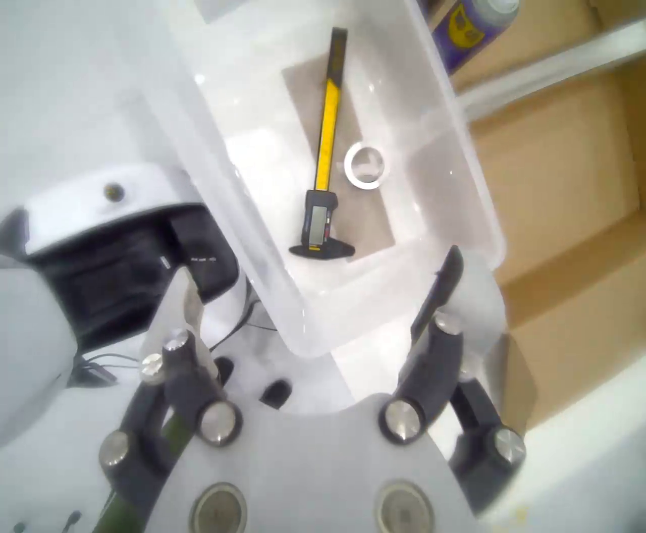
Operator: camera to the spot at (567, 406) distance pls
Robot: 35.5 centimetres
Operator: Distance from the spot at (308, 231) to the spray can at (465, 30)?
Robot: 21.6 centimetres
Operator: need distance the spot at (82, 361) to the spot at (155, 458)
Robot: 87.7 centimetres
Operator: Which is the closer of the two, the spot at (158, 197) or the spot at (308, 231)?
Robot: The spot at (308, 231)
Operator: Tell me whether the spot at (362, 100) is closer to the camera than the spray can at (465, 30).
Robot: No
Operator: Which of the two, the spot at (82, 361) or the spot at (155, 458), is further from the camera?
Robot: The spot at (82, 361)
